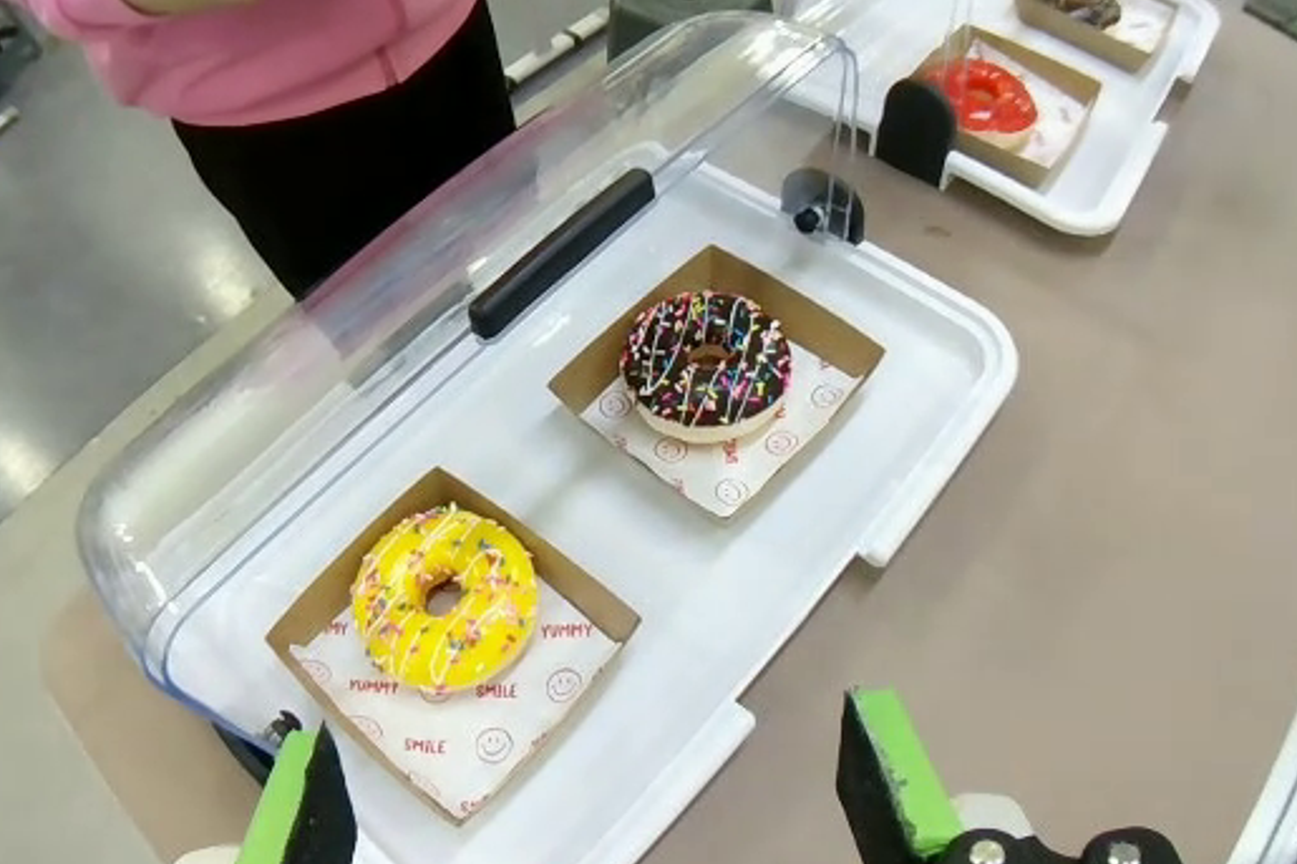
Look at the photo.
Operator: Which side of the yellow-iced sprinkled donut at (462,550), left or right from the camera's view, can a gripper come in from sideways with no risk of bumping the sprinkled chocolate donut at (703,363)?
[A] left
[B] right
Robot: A
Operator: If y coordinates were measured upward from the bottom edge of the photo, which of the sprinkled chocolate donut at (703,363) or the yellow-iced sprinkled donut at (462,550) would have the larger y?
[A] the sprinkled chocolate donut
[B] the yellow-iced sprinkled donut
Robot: A
